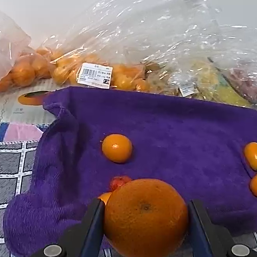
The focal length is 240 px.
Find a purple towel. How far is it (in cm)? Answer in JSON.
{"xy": [172, 123], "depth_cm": 35.6}
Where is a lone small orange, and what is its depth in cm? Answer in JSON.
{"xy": [117, 148], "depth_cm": 25.8}
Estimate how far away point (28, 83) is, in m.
0.349
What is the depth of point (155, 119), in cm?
35.0
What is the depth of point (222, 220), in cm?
20.7
